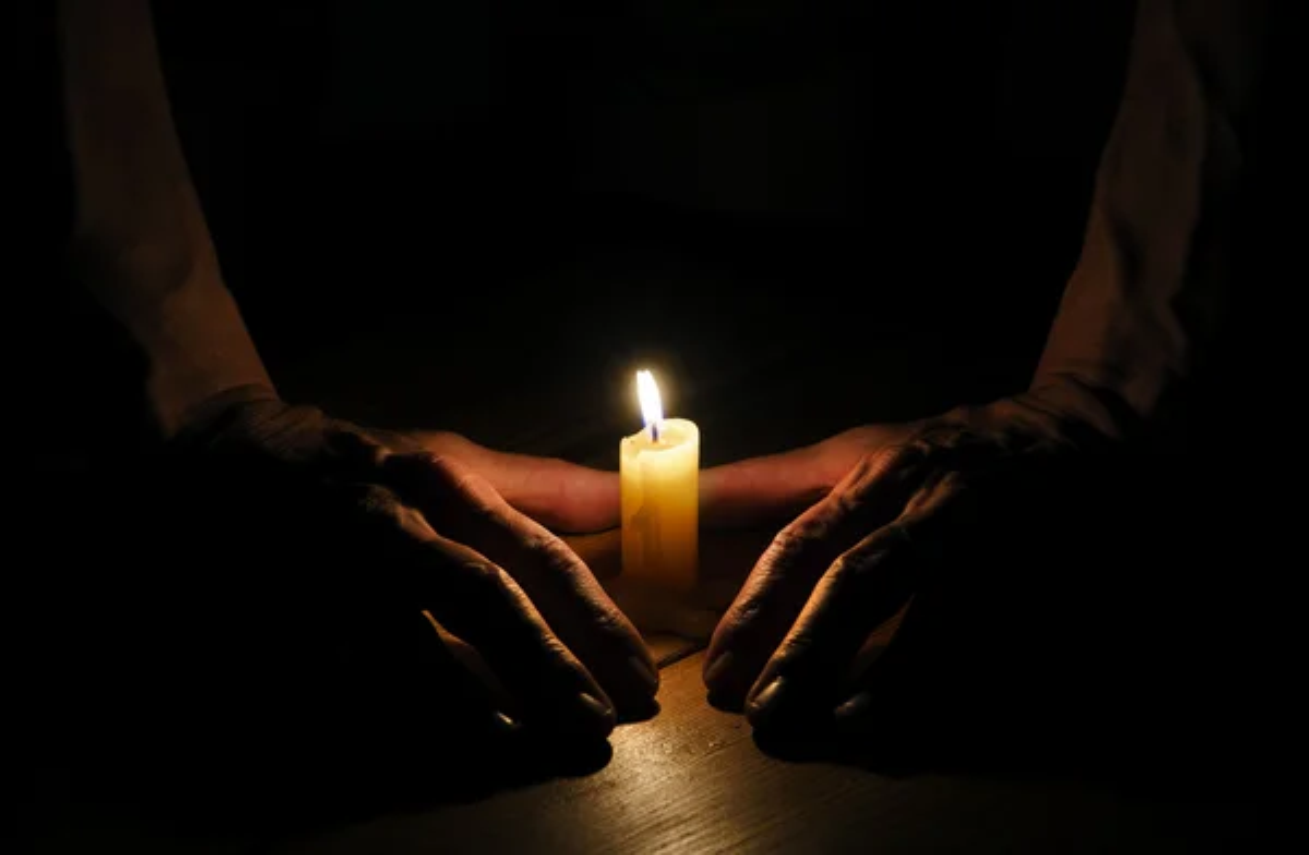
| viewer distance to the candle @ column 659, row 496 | 84.5 centimetres. |
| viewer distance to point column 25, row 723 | 81.8 centimetres. |
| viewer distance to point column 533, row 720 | 79.2 centimetres. |
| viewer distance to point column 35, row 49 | 87.4 centimetres. |
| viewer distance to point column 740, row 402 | 108.5 centimetres. |
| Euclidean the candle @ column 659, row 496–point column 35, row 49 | 31.1 centimetres. |
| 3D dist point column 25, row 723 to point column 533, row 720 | 19.5 centimetres. |
